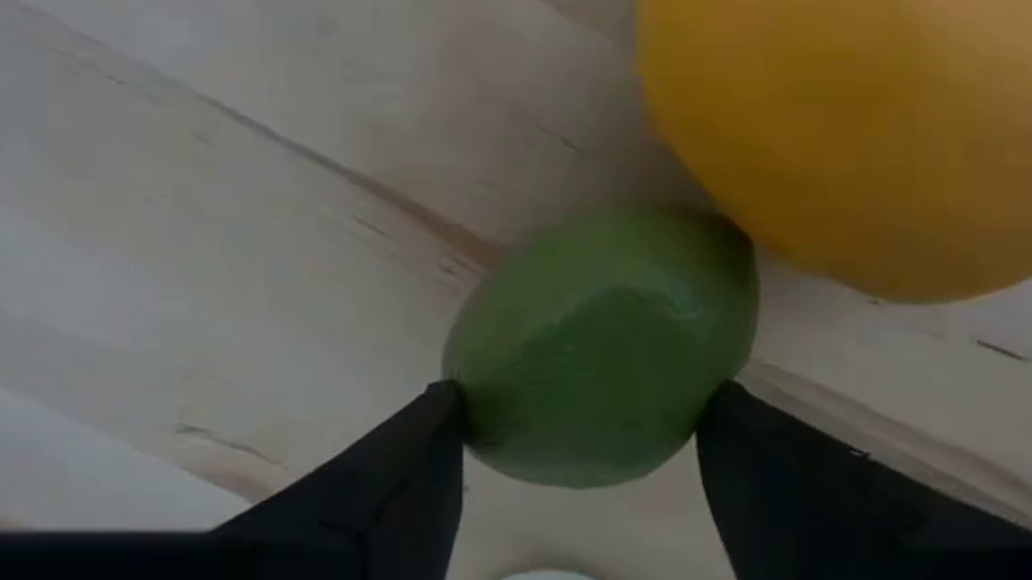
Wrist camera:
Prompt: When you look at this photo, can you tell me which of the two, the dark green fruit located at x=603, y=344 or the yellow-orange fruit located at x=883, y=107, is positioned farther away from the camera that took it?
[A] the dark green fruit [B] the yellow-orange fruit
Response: A

